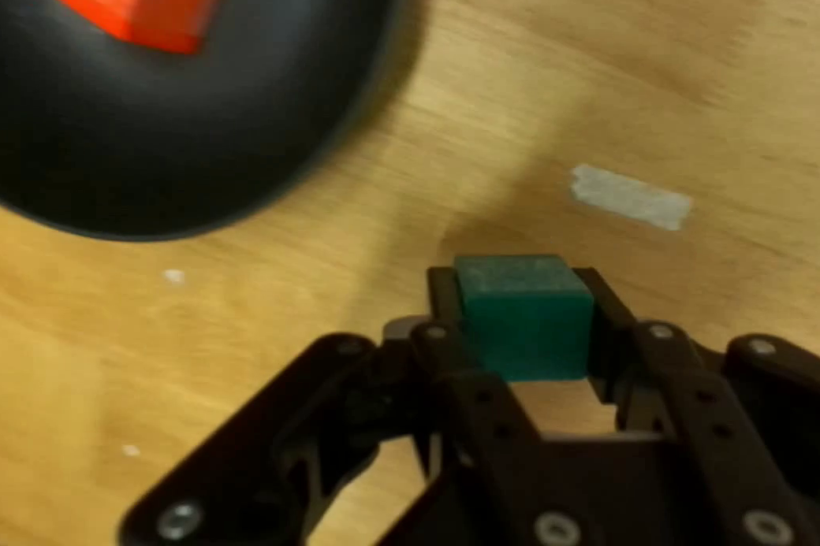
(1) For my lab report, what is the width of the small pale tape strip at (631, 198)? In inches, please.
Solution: roughly 0.5 inches
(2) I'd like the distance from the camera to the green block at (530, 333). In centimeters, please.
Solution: roughly 14.7 centimeters
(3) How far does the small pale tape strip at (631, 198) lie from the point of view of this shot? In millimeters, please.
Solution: roughly 202 millimeters
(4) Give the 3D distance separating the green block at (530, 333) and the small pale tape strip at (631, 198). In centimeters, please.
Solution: roughly 8.3 centimeters
